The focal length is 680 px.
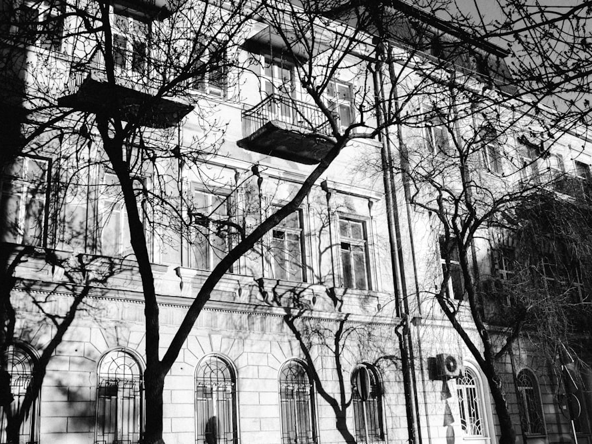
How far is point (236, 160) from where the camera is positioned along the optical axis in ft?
54.8

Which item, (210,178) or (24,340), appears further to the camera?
(210,178)

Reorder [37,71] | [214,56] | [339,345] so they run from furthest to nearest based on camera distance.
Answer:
[339,345]
[37,71]
[214,56]

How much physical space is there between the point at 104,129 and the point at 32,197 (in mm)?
3637

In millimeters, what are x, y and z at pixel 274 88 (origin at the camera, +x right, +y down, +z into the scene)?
(-589, -3678, 18726)

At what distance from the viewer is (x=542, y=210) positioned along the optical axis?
18.3 m

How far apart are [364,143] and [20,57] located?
9861mm

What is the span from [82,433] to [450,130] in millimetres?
9092

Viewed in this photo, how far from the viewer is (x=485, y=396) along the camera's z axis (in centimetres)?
2043

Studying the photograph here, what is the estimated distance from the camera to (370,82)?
21.3 meters

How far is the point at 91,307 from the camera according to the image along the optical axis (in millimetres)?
13471

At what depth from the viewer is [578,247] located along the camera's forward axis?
18572 millimetres

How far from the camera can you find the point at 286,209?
11.6m

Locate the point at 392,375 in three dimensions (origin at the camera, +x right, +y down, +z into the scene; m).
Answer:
(2.56, 4.07, 18.07)

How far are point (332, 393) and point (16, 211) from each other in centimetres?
847

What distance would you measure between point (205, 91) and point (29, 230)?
19.3ft

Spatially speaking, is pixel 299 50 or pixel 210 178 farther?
pixel 299 50

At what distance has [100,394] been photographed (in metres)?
13.2

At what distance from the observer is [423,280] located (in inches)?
770

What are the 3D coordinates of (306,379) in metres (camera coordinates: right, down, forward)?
(0.26, 3.82, 16.49)

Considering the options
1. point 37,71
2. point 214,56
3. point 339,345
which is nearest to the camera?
point 214,56

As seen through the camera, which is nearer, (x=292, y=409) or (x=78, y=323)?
(x=78, y=323)

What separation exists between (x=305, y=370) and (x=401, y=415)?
10.6ft
